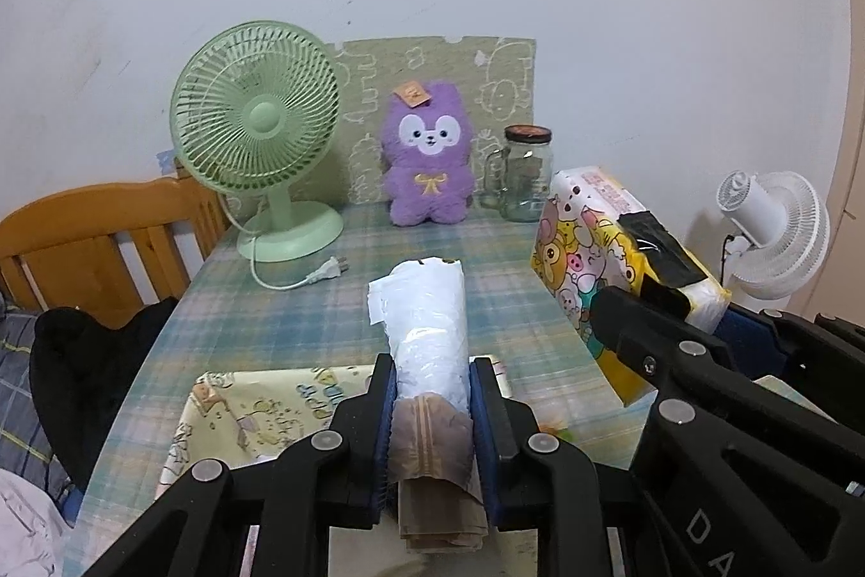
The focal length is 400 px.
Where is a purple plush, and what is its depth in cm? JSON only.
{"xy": [428, 162], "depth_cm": 55.1}
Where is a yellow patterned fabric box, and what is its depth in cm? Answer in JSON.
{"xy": [246, 416], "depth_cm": 23.3}
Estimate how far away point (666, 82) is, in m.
0.60
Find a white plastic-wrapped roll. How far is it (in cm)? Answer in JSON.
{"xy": [425, 322], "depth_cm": 11.6}
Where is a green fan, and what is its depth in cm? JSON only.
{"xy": [261, 143], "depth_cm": 40.3}
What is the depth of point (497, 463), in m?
0.07
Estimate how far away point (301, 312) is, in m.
0.43
